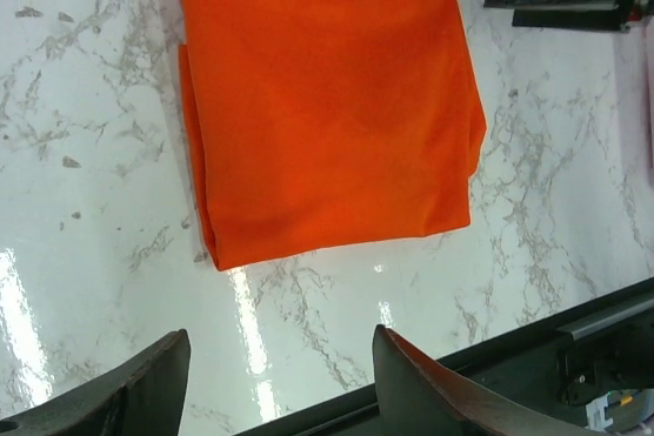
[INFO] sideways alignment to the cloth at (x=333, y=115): right: 3.9cm
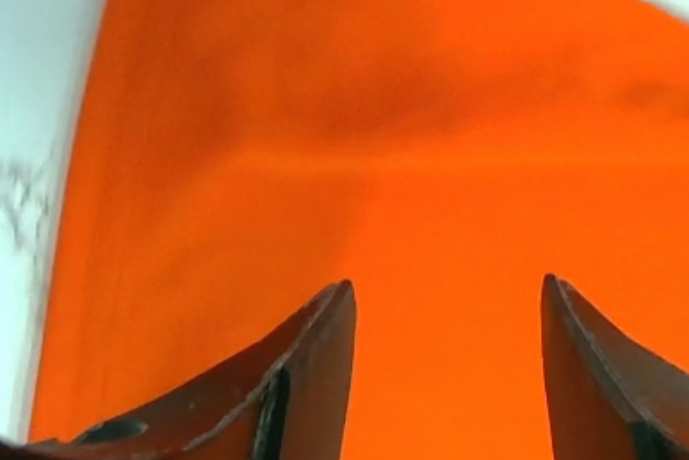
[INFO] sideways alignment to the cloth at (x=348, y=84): left: 2.7cm
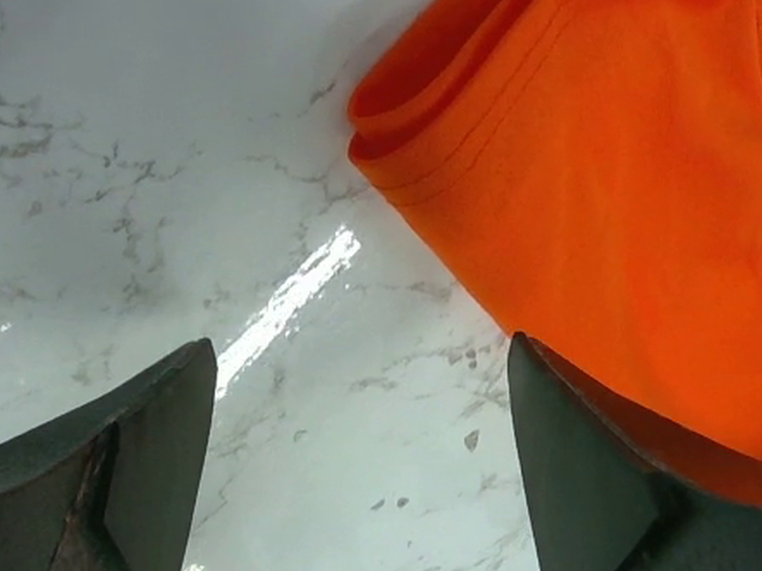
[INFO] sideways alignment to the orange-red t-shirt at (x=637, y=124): right: 8.1cm
